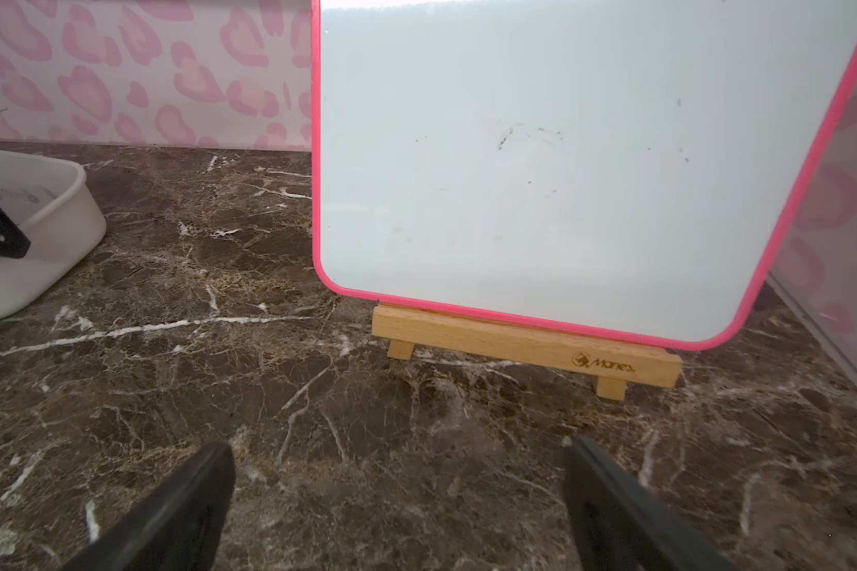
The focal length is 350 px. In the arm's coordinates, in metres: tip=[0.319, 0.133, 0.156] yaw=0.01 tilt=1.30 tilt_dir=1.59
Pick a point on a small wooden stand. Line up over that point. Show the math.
Small wooden stand: pixel (521, 344)
Spot straight below the gripper: (400, 569)
Gap right in the picture ≈ 0.080 m
Gap up in the picture ≈ 0.096 m
Picture right, in the arm's axes = (cos(yaw), sin(yaw)) = (cos(0.01), sin(0.01)) = (1.000, 0.010)
Picture up, in the arm's axes = (-sin(yaw), cos(yaw)) = (-0.010, 1.000)
Move = gap right × picture right + gap up × picture up = 0.080 × (1.000, 0.010) + 0.096 × (-0.010, 1.000) = (0.079, 0.097) m
Goal = tip + move = (0.319, 0.133) + (0.079, 0.097) = (0.398, 0.230) m
Distance to move = √(0.079² + 0.097²) = 0.125 m
Already lined up (within 0.02 m)? 0.125 ≥ 0.02, so no
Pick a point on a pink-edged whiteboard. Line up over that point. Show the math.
Pink-edged whiteboard: pixel (570, 140)
Spot straight below the gripper: (400, 569)
Gap right in the picture ≈ 0.102 m
Gap up in the picture ≈ 0.157 m
Picture right, in the arm's axes = (cos(yaw), sin(yaw)) = (cos(0.01), sin(0.01)) = (1.000, 0.010)
Picture up, in the arm's axes = (-sin(yaw), cos(yaw)) = (-0.010, 1.000)
Move = gap right × picture right + gap up × picture up = 0.102 × (1.000, 0.010) + 0.157 × (-0.010, 1.000) = (0.100, 0.158) m
Goal = tip + move = (0.319, 0.133) + (0.100, 0.158) = (0.419, 0.291) m
Distance to move = √(0.100² + 0.158²) = 0.187 m
Already lined up (within 0.02 m)? 0.187 ≥ 0.02, so no
